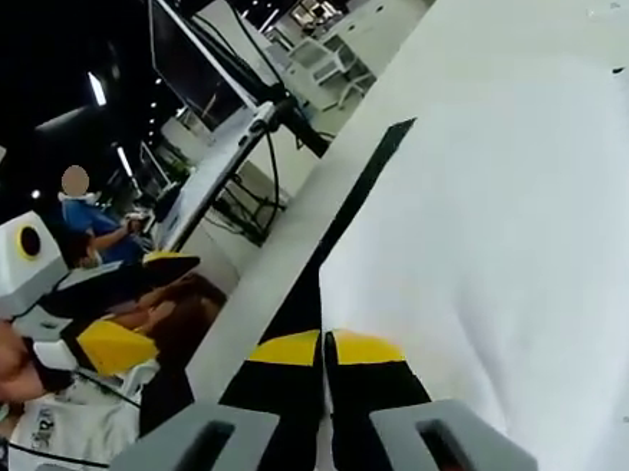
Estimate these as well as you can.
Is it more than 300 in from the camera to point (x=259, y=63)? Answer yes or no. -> no
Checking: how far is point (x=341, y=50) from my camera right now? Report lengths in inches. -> 102.4 in
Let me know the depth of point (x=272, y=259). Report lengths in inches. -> 15.9 in
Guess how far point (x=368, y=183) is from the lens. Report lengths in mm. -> 338 mm
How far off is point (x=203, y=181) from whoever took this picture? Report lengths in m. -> 0.421 m
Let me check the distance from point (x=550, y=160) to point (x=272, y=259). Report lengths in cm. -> 33.9 cm
